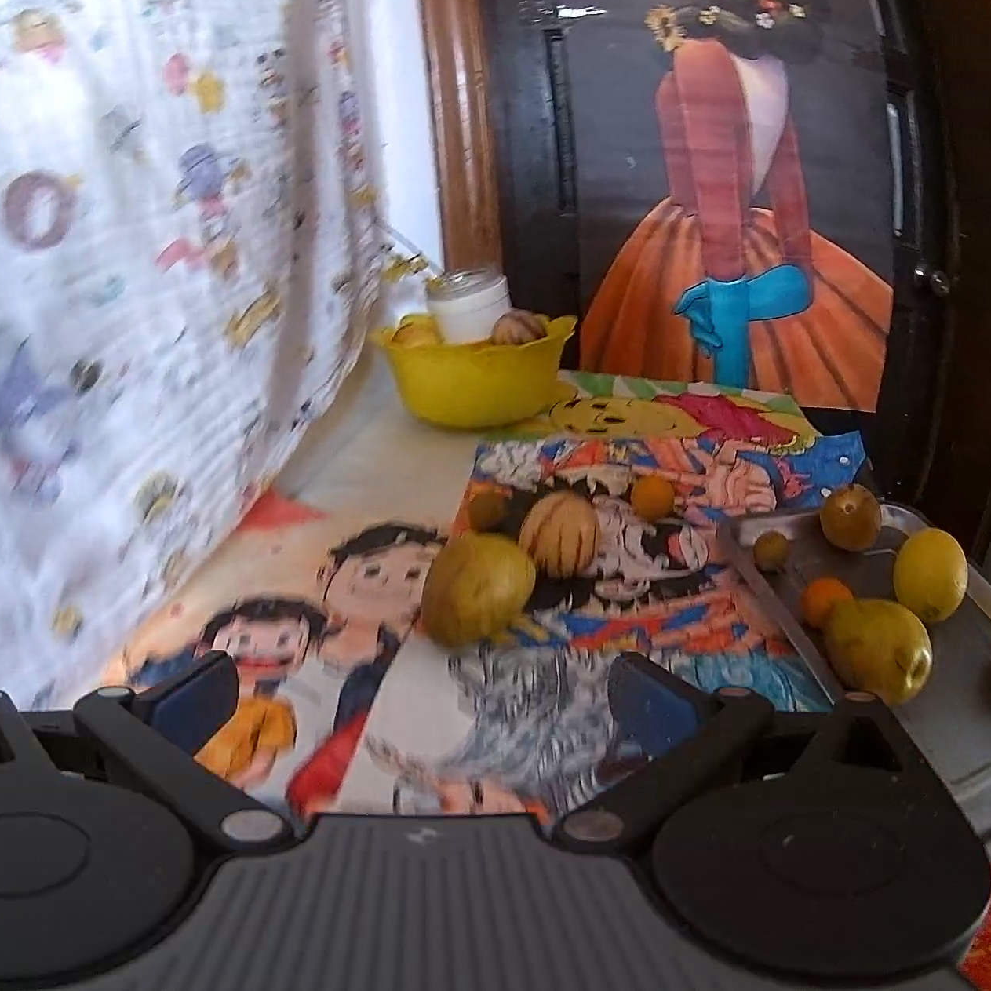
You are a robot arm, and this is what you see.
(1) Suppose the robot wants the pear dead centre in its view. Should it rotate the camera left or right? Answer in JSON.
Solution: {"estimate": "right"}
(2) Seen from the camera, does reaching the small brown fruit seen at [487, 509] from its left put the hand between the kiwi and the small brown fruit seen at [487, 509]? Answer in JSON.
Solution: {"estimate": "no"}
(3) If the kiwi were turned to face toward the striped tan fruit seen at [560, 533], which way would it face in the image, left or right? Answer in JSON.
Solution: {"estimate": "left"}
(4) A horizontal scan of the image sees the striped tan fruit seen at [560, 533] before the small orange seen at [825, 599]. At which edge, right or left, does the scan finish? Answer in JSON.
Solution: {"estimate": "right"}
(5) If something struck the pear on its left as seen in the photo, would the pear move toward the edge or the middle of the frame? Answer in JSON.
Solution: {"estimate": "the edge"}
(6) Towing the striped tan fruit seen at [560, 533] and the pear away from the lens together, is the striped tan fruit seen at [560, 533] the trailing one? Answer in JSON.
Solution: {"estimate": "no"}
